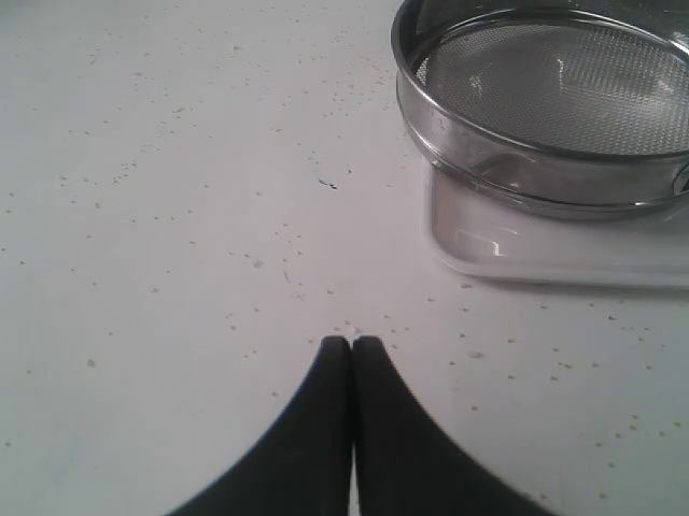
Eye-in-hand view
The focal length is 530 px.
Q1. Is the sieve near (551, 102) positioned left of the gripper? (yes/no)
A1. No.

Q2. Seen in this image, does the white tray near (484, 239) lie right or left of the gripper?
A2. Right.

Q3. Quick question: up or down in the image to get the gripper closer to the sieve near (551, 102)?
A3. Up.

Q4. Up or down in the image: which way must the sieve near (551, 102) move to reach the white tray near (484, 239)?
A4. Down.

